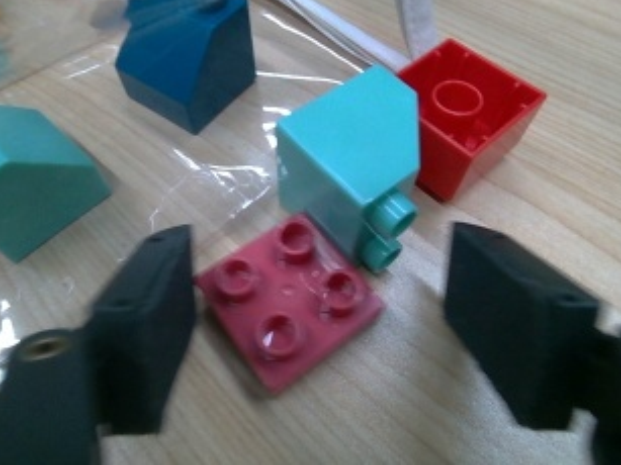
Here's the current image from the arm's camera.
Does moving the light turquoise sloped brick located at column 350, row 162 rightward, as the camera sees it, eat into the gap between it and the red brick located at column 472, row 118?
yes

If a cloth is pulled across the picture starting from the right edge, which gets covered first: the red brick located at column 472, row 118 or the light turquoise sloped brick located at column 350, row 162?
the red brick

